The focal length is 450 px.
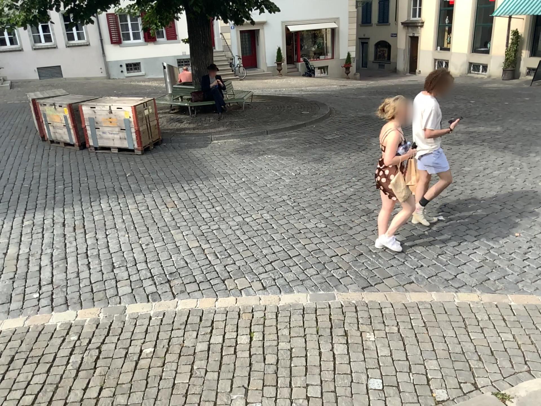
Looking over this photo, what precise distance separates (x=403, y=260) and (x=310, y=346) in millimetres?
1818

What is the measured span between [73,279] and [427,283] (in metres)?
3.63

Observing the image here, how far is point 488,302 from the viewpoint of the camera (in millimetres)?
4066

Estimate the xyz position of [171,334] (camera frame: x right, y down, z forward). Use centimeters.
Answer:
(-81, 112, 386)

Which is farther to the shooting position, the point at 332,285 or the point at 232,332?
the point at 332,285

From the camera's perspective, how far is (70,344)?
3781 mm

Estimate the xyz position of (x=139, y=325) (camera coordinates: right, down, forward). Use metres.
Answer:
(-1.13, 1.09, 4.01)

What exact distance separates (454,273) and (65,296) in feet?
12.9

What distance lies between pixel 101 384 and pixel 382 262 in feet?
9.88

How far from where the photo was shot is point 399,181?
14.9 ft

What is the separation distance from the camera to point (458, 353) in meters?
3.44

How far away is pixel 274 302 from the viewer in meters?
4.24

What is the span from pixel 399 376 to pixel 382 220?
79.4 inches

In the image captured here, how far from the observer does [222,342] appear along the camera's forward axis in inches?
146

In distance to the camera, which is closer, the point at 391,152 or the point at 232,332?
the point at 232,332

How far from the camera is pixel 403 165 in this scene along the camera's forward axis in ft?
14.6

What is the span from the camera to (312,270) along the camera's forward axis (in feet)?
15.6

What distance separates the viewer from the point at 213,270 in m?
4.80

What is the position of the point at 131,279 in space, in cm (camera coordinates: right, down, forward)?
(-141, 80, 471)

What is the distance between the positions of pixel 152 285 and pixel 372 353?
2.30 metres
